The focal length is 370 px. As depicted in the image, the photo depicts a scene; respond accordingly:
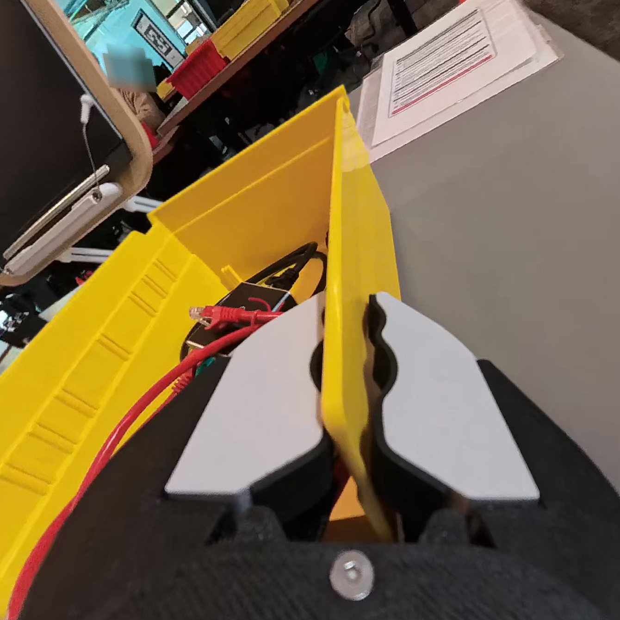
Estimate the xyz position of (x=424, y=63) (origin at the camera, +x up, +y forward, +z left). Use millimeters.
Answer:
(319, 476, -153)

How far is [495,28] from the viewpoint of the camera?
16.02 inches

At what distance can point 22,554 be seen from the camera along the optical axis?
0.196 metres

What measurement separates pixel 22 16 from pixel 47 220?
0.194 meters

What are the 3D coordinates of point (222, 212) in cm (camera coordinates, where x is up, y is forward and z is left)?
(8.5, 34.3, 7.3)

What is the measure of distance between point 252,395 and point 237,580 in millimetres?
39

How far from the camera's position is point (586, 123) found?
23.7 centimetres

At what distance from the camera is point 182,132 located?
6.310 feet

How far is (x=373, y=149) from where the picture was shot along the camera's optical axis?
0.418 m

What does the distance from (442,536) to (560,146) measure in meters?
0.282

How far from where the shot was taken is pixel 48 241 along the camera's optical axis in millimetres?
481

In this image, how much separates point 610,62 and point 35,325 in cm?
101.0

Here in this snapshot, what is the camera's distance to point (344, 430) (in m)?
0.085

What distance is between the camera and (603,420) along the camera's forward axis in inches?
5.39

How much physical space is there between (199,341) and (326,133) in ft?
0.594

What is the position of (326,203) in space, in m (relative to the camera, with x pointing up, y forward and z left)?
(0.091, 0.324, -0.018)

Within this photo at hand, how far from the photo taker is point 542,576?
46 mm
